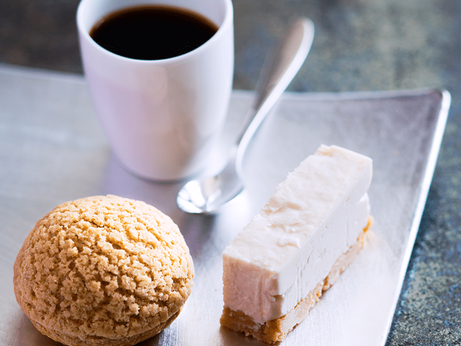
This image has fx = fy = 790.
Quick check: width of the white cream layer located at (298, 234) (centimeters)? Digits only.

2.9

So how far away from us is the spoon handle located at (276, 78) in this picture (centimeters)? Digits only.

33.7

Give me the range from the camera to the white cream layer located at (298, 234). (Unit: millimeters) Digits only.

254

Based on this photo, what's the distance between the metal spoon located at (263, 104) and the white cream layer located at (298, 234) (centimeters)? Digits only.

9.1

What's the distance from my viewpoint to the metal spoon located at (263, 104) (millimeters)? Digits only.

331

